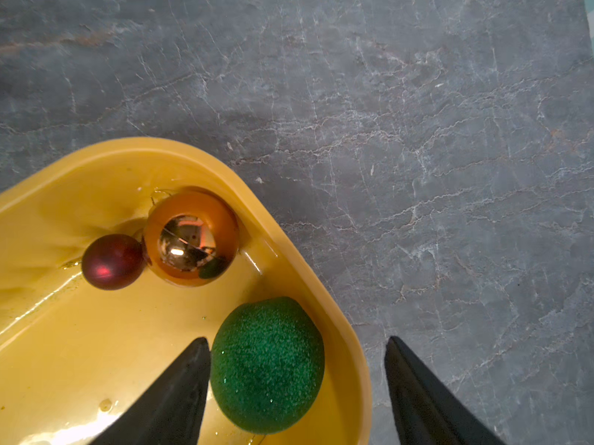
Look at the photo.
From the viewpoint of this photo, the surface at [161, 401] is 65 millimetres away.
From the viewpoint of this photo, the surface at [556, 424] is 203 millimetres away.
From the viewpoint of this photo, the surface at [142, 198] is 141 millimetres away.
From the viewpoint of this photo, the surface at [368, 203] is 188 millimetres away.
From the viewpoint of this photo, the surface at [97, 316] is 146 millimetres away.
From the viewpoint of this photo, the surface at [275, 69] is 185 millimetres away.
